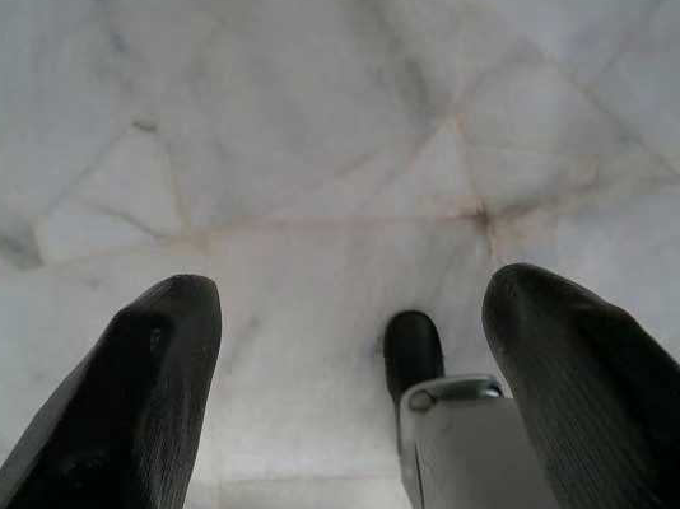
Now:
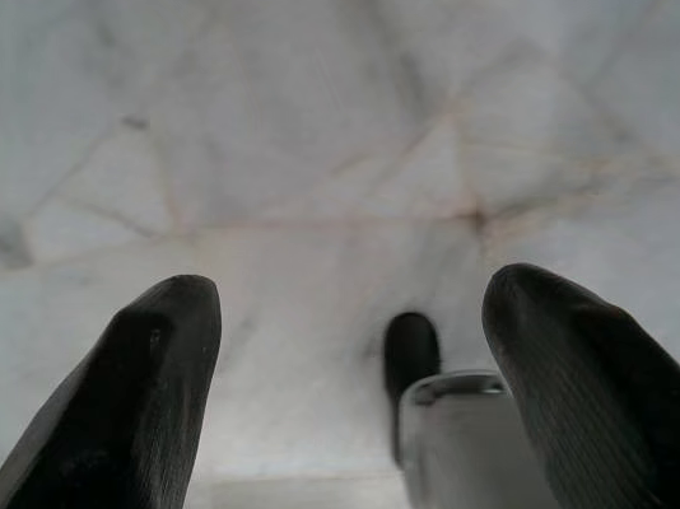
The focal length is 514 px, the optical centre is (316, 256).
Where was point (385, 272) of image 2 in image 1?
[390, 272]
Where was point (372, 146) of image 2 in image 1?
[377, 148]
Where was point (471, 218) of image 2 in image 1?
[476, 217]
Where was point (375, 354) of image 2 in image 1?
[381, 352]
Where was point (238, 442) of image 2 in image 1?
[245, 440]
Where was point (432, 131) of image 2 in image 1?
[436, 133]
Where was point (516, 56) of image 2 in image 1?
[519, 59]
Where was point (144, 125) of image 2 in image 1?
[154, 128]
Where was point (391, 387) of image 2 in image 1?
[393, 388]
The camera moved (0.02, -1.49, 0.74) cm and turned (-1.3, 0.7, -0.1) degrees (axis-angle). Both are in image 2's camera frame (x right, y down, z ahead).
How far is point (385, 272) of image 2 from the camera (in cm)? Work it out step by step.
Match in image 1: (390, 272)
Lens distortion: small
Without the rotation = (390, 272) rotated by (1.3, -0.7, 0.1) degrees = (384, 260)
Disparity in y = 260 − 272 = -12 px
Pixels from centre = 260 − 256 = 4 px
Depth = (focal length × move down − pixels from centre × move ahead) / disparity = (514 × (-1.49) − 4 × 0.74) / (-12) = (-765.86 − 2.96) / (-12) = -768.82 / (-12) = 64.1 cm
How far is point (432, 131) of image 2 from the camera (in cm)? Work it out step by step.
Match in image 1: (436, 133)
Lens distortion: small
Without the rotation = (436, 133) rotated by (1.3, -0.7, 0.1) degrees = (430, 121)
Disparity in y = 121 − 131 = -10 px
Pixels from centre = 121 − 256 = -135 px
Depth = (focal length × move down − pixels from centre × move ahead) / disparity = (514 × (-1.49) − (-135) × 0.74) / (-10) = (-765.86 − (-99.9)) / (-10) = -665.96 / (-10) = 66.6 cm
